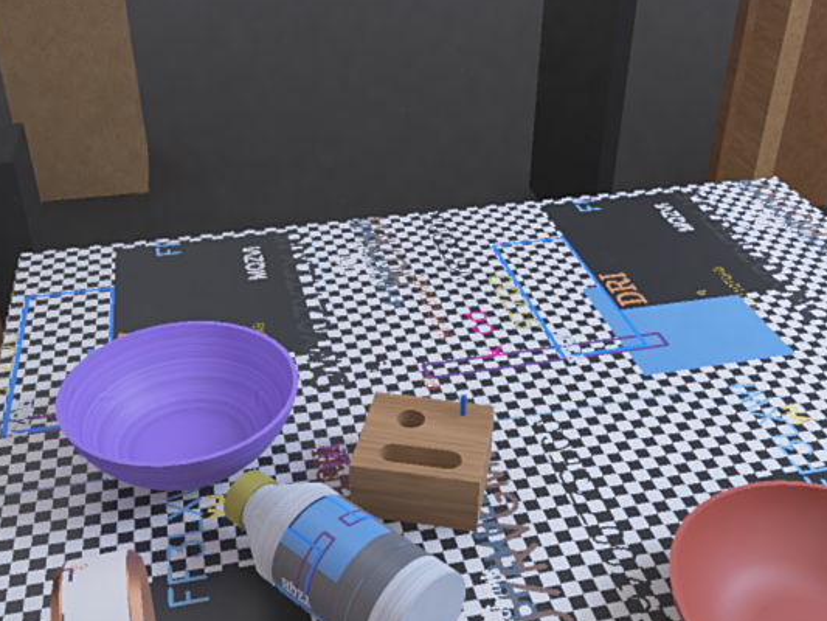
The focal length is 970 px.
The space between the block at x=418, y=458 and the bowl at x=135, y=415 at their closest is 0.042 m.
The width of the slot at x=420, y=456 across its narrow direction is 0.015 m.
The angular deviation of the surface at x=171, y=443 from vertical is 90 degrees.
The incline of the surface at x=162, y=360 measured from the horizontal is 61 degrees.
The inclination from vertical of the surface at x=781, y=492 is 16 degrees.
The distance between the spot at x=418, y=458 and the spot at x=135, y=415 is 0.186 m.
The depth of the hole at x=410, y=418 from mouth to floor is 0.012 m.
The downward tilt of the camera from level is 33 degrees.
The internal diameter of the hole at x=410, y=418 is 0.017 m.
